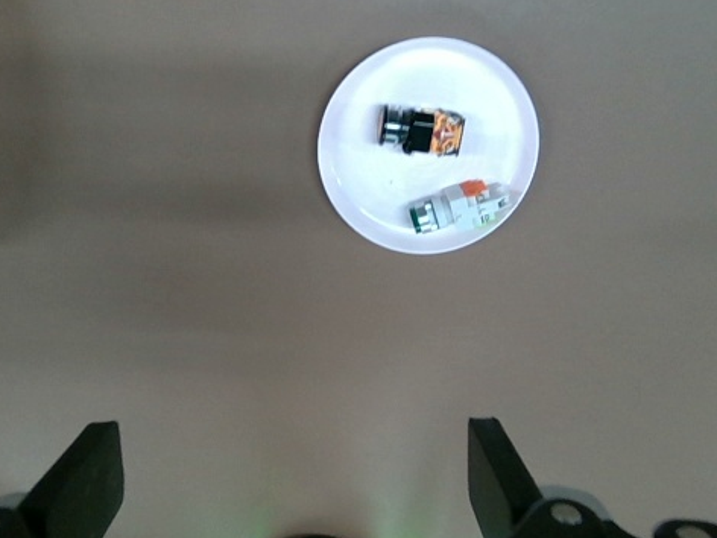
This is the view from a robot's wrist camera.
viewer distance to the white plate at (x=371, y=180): 51.8 cm
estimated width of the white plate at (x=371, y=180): 18.6 cm
